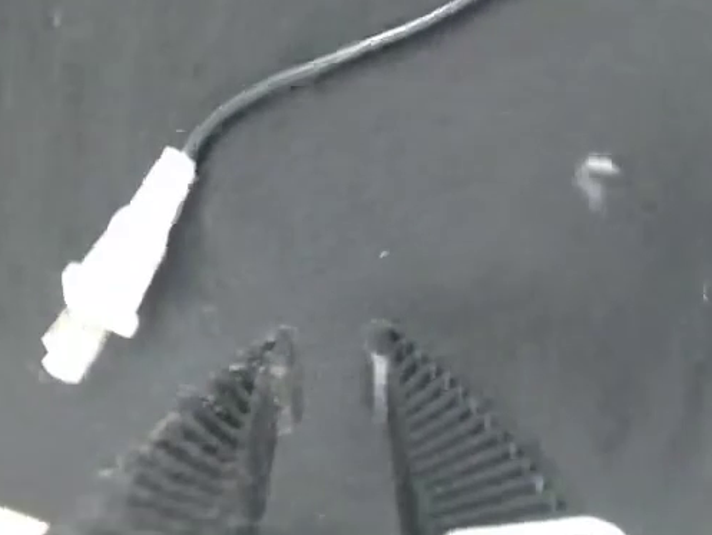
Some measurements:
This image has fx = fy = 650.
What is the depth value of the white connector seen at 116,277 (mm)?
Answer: I'd estimate 148 mm.
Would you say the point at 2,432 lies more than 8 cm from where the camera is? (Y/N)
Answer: Y
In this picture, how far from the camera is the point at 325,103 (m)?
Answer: Estimated at 0.145 m.
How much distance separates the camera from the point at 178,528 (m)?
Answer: Somewhere near 0.082 m.
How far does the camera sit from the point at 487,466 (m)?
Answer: It's about 0.091 m away.
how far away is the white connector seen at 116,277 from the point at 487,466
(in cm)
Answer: approx 9.6 cm
